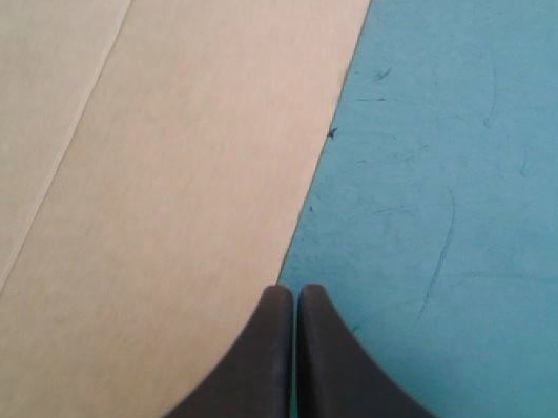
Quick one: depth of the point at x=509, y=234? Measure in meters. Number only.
0.199
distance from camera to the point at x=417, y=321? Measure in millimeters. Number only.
194
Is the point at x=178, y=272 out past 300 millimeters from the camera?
nope
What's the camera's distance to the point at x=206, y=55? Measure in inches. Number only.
8.5
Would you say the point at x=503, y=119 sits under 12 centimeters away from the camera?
nope
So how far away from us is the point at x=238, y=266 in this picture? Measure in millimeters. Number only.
199
